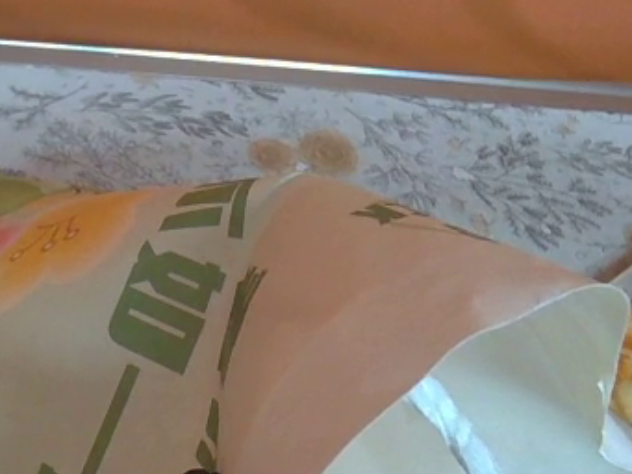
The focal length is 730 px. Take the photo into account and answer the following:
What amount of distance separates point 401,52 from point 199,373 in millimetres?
470

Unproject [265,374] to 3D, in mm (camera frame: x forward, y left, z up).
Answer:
(100, 7, -19)

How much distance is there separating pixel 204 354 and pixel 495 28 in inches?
19.28

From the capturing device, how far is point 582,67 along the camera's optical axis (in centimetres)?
61.9

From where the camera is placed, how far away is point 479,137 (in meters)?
0.534

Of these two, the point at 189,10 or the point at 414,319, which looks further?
the point at 189,10

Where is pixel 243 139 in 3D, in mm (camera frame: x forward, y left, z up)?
(472, 48, 63)

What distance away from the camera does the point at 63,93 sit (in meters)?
0.452

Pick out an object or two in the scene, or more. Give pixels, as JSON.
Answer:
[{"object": "paper bag", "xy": [41, 408]}]

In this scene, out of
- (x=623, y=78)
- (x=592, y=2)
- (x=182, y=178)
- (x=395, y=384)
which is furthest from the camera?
(x=623, y=78)

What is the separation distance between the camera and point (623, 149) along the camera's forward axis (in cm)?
57.0

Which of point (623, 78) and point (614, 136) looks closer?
point (614, 136)

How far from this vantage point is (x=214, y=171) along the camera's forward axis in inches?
17.74

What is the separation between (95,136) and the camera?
439 mm

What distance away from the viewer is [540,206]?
51.1 cm

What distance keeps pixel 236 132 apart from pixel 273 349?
0.384 meters

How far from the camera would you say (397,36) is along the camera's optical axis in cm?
55.6

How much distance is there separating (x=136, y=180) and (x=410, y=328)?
14.20 inches
